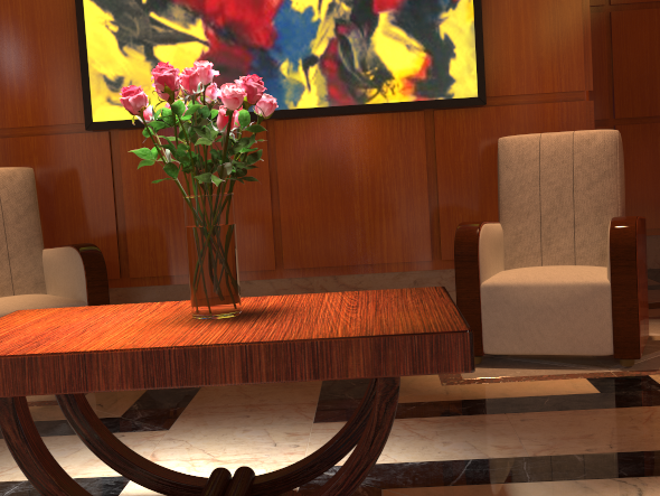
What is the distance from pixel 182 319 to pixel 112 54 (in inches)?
115

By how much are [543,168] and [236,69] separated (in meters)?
1.58

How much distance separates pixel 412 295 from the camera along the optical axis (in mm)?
2512

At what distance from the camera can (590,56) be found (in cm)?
493

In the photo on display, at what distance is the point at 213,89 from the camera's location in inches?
94.1

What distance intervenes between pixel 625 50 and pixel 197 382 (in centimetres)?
582

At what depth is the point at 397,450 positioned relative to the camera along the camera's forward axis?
119 inches

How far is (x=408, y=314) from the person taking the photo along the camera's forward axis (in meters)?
2.20

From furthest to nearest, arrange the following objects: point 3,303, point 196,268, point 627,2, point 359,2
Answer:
point 627,2, point 359,2, point 3,303, point 196,268

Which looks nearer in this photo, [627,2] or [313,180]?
[313,180]

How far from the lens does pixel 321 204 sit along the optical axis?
5.01m

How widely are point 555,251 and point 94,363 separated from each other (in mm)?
2832

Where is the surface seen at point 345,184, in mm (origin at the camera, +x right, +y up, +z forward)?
(76, 321, 4993)

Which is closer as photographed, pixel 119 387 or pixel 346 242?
pixel 119 387

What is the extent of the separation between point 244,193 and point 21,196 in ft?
3.55

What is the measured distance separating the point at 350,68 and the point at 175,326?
114 inches

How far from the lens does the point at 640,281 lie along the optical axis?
13.1 feet

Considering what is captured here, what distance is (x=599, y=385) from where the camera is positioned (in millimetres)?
3693

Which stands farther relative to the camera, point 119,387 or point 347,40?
point 347,40

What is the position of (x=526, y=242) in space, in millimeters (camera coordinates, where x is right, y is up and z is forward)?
(878, 25, 4437)

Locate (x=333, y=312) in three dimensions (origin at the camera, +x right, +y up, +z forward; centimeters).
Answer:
(1, -15, 229)

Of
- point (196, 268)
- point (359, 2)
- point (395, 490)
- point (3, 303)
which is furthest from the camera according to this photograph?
point (359, 2)

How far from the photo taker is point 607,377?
3812 millimetres
